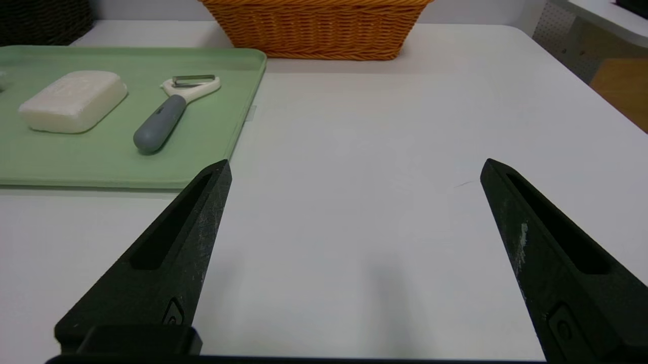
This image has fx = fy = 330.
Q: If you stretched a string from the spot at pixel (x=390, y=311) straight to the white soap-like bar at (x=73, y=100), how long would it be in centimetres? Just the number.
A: 33.5
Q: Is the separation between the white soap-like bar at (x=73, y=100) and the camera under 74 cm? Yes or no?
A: yes
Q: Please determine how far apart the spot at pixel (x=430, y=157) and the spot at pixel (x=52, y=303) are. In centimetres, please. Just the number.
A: 28.5
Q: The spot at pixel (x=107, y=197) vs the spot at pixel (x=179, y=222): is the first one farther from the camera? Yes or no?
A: yes
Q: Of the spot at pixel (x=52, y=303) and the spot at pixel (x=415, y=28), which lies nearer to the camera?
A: spot at pixel (x=52, y=303)
